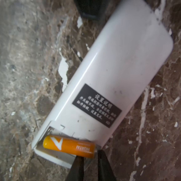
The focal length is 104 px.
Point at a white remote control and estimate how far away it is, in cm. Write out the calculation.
Position in the image: (116, 67)
Edges: (77, 68), (132, 105)
Apparent size = sqrt((132 - 77)^2 + (105 - 68)^2) = 66 px
True size: about 5.2 cm
Depth = focal length * true size / apparent size = 104 * 5.2 / 66 = 8.2 cm
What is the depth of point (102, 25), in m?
0.086
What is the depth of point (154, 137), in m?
0.121
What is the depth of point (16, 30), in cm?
7.6
